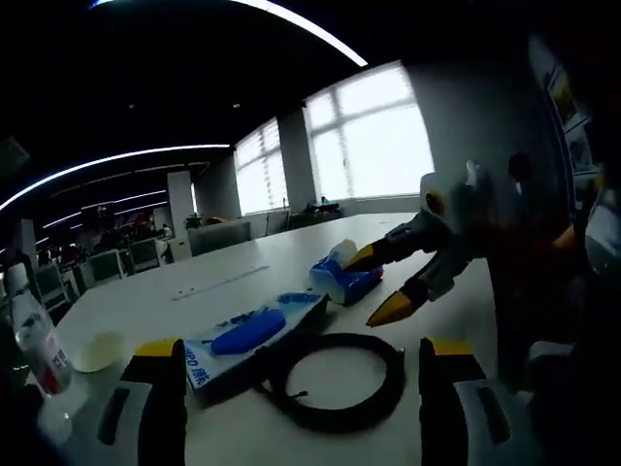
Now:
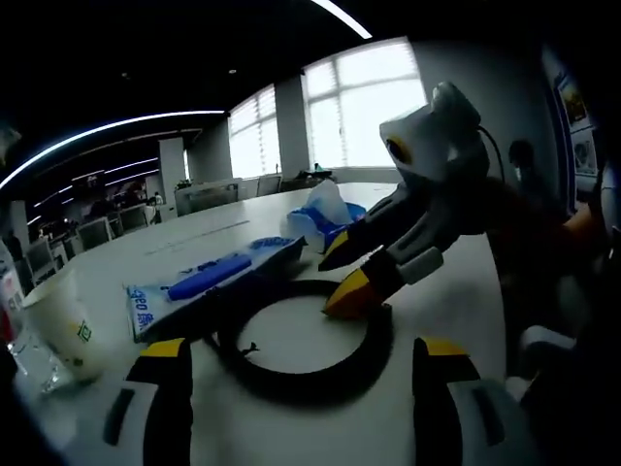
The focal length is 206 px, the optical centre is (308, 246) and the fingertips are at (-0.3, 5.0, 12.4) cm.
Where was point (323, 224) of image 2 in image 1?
[342, 277]
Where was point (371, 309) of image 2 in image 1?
[390, 356]
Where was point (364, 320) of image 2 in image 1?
[384, 364]
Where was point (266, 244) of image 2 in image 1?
[294, 299]
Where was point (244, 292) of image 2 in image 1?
[286, 348]
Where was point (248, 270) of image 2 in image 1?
[287, 329]
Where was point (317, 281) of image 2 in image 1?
[343, 333]
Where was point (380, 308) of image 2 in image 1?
[396, 353]
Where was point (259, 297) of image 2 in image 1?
[298, 351]
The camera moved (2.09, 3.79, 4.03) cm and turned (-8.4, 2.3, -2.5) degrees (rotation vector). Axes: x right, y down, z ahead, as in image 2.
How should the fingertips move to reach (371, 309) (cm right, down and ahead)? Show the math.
In image 1: (390, 356)
Lens distortion: too large to triangulate
Depth ~ 14.5 cm
Right of the camera ~ 4.8 cm
Down from the camera ~ 4.8 cm
From the fingertips = (right, down, depth) - fingertips = (4.8, 4.8, 14.5) - (-0.3, 5.0, 12.4) = (5.1, -0.2, 2.1) cm
Would closing now pinch that exact spot? no
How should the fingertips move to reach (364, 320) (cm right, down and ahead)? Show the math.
In image 1: (384, 364)
Lens distortion: too large to triangulate
Depth ~ 15.5 cm
Right of the camera ~ 4.6 cm
Down from the camera ~ 6.1 cm
From the fingertips = (right, down, depth) - fingertips = (4.6, 6.1, 15.5) - (-0.3, 5.0, 12.4) = (4.9, 1.1, 3.1) cm
Would closing now pinch that exact spot? no
